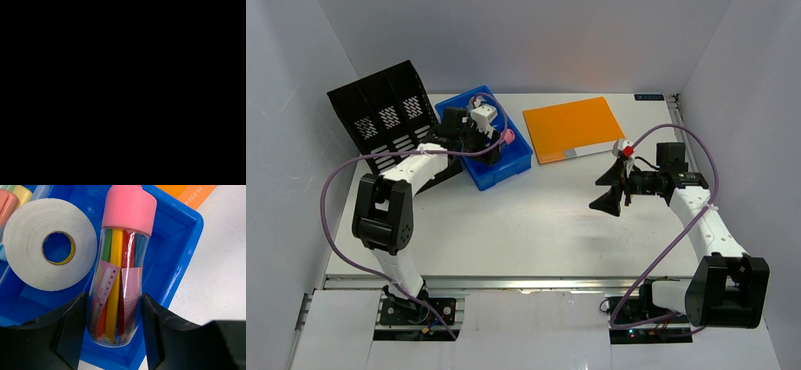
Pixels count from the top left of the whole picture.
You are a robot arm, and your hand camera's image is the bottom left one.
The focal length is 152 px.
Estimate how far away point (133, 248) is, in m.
0.12
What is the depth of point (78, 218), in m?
0.18
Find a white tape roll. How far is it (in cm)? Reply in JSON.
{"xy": [27, 242], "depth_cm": 15.9}
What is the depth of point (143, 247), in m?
0.12
